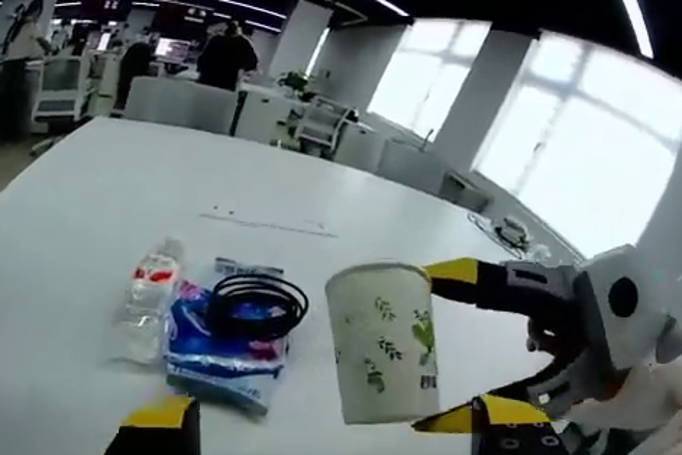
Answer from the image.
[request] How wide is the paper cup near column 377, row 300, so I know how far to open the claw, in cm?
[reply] I'd estimate 5.1 cm.
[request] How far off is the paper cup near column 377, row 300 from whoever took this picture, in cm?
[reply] I'd say 15.1 cm.
